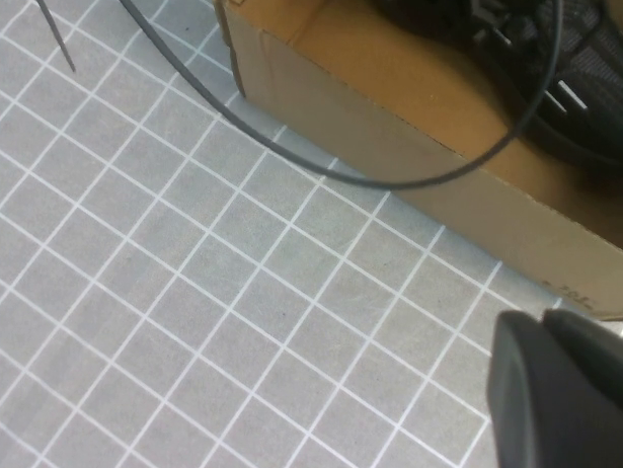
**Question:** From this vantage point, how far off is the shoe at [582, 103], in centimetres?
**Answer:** Estimated at 42.7 centimetres.

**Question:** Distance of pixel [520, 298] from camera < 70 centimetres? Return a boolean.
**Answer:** true

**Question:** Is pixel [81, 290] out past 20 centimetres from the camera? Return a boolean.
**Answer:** true

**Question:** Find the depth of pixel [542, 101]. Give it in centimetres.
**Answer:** Somewhere near 43.9 centimetres.

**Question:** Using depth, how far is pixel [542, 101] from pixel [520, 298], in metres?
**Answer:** Best guess: 0.141 metres.

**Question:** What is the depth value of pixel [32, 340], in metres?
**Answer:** Pixel [32, 340] sits about 0.442 metres away.

